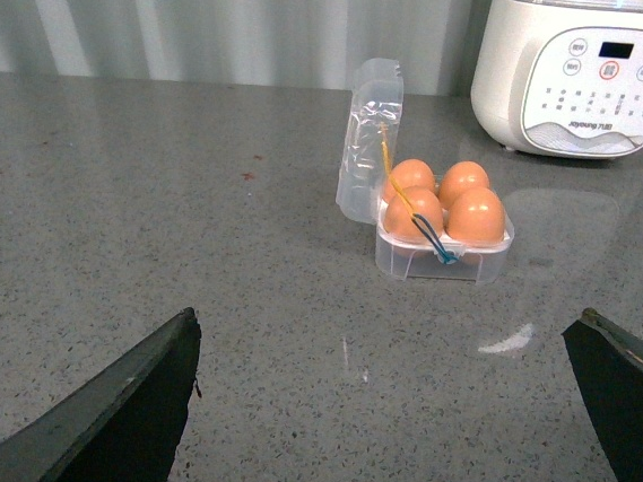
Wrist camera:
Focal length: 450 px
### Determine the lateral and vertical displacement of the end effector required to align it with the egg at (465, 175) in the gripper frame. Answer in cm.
Right 8.6 cm, down 6.9 cm.

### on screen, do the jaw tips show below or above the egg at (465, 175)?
Below.

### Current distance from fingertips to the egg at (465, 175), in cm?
About 27.0 cm.

